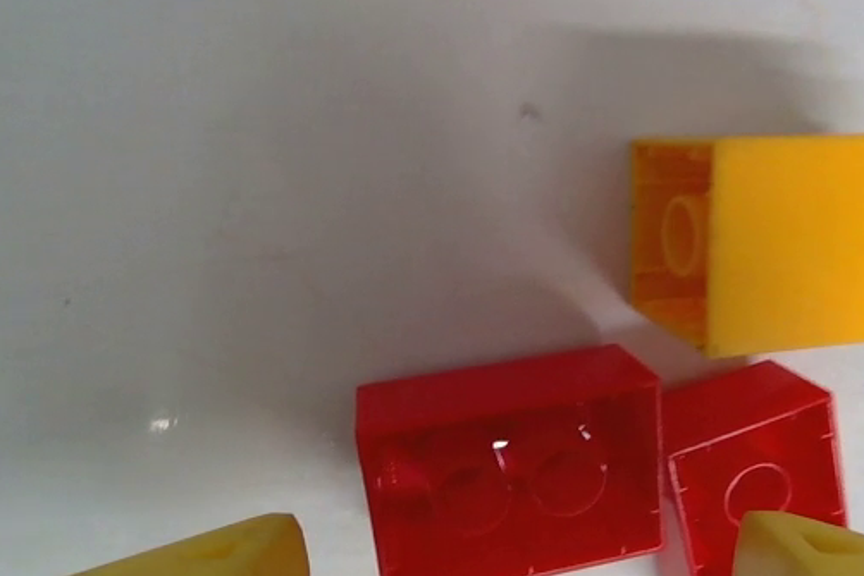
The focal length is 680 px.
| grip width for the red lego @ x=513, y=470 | 4.6 cm |
